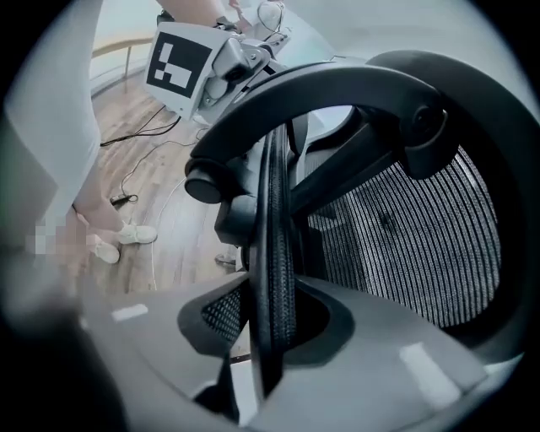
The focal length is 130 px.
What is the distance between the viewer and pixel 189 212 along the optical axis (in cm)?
81.5

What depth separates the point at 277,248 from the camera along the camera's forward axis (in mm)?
86

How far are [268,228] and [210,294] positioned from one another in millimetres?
58

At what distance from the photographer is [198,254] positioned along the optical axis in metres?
0.75

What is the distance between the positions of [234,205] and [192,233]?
0.86 metres

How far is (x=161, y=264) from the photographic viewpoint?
0.58 m

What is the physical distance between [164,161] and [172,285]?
2.963ft

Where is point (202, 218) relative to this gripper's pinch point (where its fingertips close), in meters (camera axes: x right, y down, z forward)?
(-0.491, -0.011, 0.758)

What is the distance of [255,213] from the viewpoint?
9.7 cm

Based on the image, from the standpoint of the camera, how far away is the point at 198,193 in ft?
0.32

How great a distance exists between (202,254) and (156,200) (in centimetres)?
48.4

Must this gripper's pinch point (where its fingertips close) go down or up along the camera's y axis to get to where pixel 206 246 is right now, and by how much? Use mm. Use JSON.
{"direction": "down", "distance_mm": 185}

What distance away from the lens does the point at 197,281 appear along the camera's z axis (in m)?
0.68

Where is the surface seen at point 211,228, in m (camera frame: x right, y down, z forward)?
(-0.438, 0.117, 0.880)

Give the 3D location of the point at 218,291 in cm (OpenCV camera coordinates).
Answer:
(-3.2, 4.8, 6.7)

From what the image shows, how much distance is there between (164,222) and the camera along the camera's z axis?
0.69 m

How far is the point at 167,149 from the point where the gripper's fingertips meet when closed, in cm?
127.9

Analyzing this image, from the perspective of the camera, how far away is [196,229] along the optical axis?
31.66 inches

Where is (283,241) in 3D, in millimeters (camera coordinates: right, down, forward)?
(9, 21, 89)

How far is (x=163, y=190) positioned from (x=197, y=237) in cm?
42.3

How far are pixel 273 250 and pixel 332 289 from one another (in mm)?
46
